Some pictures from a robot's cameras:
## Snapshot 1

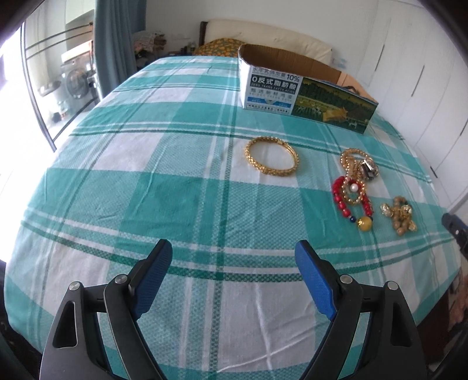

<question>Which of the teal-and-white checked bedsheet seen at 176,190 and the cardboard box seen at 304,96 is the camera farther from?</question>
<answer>cardboard box</answer>
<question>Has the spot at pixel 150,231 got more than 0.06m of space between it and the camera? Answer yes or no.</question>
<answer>Yes.</answer>
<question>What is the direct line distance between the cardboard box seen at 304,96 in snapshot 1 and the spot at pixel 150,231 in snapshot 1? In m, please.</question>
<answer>0.286</answer>
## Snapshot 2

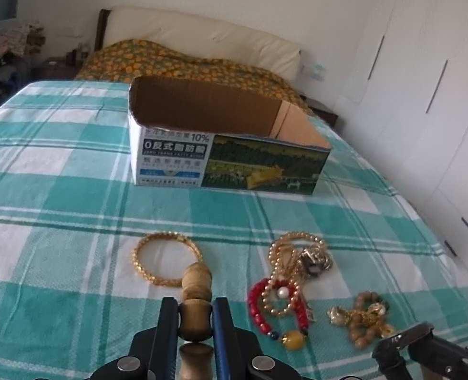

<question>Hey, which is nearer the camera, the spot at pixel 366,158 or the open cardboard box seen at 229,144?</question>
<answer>open cardboard box seen at 229,144</answer>
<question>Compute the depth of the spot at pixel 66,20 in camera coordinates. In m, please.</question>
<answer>1.925</answer>
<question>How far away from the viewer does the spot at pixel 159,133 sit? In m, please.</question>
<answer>0.313</answer>
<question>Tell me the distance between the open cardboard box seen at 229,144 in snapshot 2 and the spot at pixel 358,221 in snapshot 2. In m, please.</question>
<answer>0.238</answer>
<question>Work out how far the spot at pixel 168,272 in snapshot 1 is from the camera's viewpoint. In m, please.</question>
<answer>0.119</answer>
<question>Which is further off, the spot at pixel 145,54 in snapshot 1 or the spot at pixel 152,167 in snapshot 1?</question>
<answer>spot at pixel 145,54 in snapshot 1</answer>
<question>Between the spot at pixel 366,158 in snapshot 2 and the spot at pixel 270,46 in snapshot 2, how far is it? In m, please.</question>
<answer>1.233</answer>
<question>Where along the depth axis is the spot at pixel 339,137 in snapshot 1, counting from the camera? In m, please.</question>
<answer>0.268</answer>
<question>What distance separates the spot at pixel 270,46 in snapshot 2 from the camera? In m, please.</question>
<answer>2.292</answer>
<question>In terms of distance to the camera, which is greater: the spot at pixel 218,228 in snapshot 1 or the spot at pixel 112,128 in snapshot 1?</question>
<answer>spot at pixel 112,128 in snapshot 1</answer>
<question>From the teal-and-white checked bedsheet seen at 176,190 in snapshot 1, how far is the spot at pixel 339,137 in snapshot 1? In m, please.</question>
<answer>0.278</answer>
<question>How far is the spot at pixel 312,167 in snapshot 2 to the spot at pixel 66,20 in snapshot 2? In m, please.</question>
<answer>2.568</answer>
